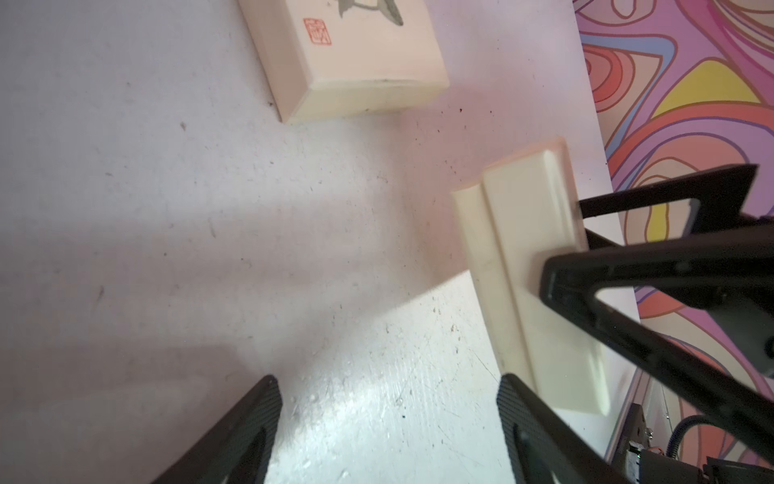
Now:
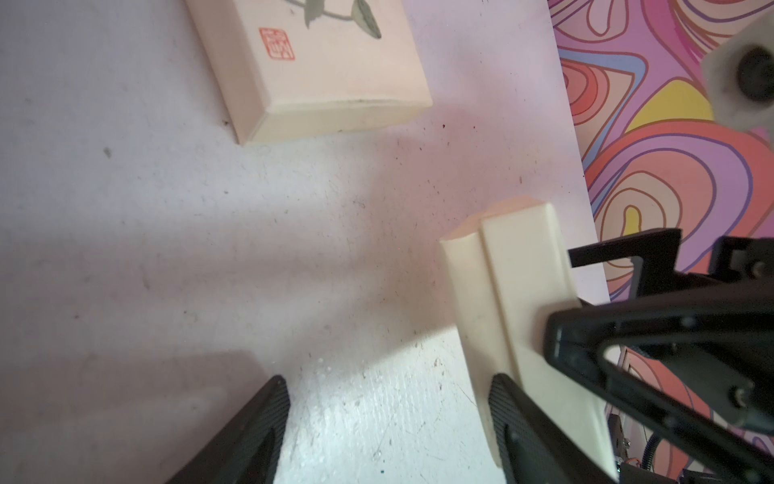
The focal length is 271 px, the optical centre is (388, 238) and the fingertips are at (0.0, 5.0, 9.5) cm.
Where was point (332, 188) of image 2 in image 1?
[358, 164]
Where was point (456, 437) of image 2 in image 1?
[471, 399]
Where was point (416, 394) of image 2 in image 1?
[433, 352]
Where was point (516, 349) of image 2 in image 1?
[516, 292]
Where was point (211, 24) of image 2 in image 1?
[262, 18]
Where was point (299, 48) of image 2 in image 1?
[335, 34]
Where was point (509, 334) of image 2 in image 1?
[510, 278]
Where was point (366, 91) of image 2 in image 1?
[390, 72]
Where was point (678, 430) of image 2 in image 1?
[661, 367]
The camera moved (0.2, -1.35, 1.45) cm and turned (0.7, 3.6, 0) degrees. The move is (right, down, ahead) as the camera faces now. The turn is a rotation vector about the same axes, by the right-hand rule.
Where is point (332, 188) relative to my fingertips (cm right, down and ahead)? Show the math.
Same point in image 1: (358, 164)
Lens distortion: small
Corrected for the turn = (358, 164) rotated by (-0.7, -3.6, 0) degrees = (341, 167)
Shift in y = 167 - 188 = -21 px
Pixels from centre = 167 - 238 = -71 px
Depth = (focal length × move down - pixels from centre × move ahead) / shift = (271 × (-1.35) - (-71) × 1.45) / (-21) = (-365.85 - (-102.95)) / (-21) = -262.9 / (-21) = 12.5 cm
Right of the camera ≈ -2.6 cm
Down from the camera ≈ -2.1 cm
Offset = (right, down, depth) - fingertips = (-2.6, -2.1, 12.5) - (0.0, 5.0, 9.5) = (-2.6, -7.1, 3.0) cm
Between the fingers? no
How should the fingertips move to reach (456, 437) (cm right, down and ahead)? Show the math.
Same point in image 1: (471, 399)
Lens distortion: small
Corrected for the turn = (471, 399) rotated by (-0.7, -3.6, 0) degrees = (453, 401)
Shift in y = 401 - 437 = -36 px
Pixels from centre = 401 - 238 = 163 px
Depth = (focal length × move down - pixels from centre × move ahead) / shift = (271 × (-1.35) - 163 × 1.45) / (-36) = (-365.85 - 236.35) / (-36) = -602.2 / (-36) = 16.7 cm
Right of the camera ≈ 4.2 cm
Down from the camera ≈ 11.5 cm
Offset = (right, down, depth) - fingertips = (4.2, 11.5, 16.7) - (0.0, 5.0, 9.5) = (4.2, 6.5, 7.2) cm
Between the fingers? no
